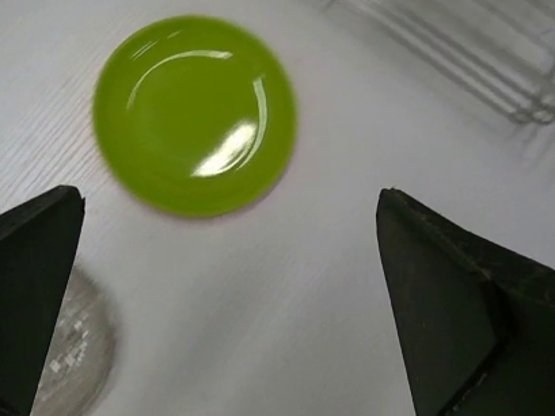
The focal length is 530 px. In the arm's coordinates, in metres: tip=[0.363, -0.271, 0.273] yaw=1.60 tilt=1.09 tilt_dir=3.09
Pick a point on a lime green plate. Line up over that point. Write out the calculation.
Lime green plate: pixel (193, 109)
Spot straight below the gripper: (189, 231)
Offset right in the picture ~ 0.000 m
Offset up in the picture ~ 0.092 m
Picture right, in the arm's axes = (cos(yaw), sin(yaw)) = (cos(1.60), sin(1.60)) = (-0.029, 1.000)
Picture up, in the arm's axes = (-sin(yaw), cos(yaw)) = (-1.000, -0.029)
Move = offset right * picture right + offset up * picture up = 0.000 * (-0.029, 1.000) + 0.092 * (-1.000, -0.029) = (-0.092, -0.003) m
New position = tip + move = (0.363, -0.271) + (-0.092, -0.003) = (0.271, -0.274) m
Distance to move = sqrt((-0.092)**2 + (-0.003)**2) = 0.092 m
Lined up before moving (within 0.02 m)? 0.092 >= 0.02, so no
